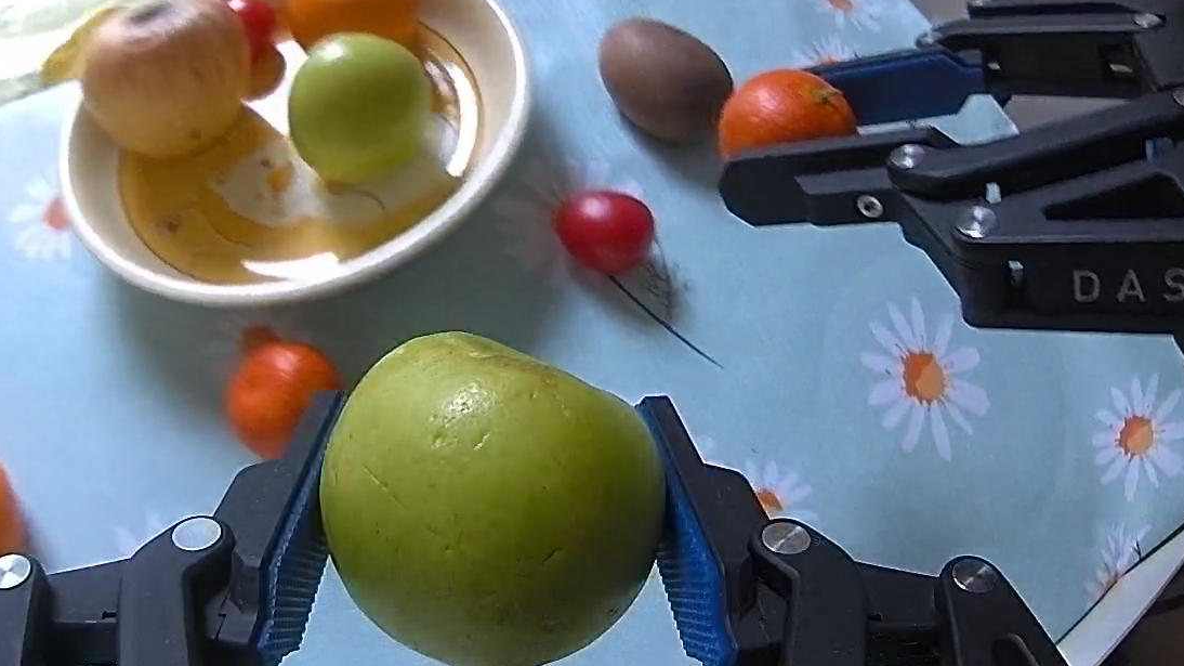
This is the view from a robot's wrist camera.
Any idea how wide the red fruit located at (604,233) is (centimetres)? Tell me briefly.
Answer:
My estimate is 3.6 centimetres.
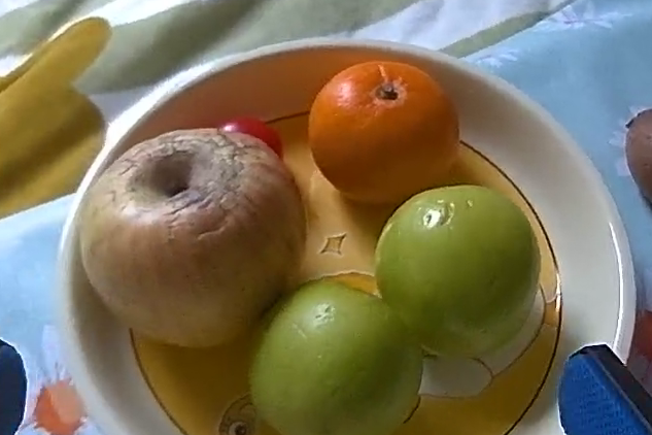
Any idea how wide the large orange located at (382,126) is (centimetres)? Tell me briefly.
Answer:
My estimate is 5.6 centimetres.
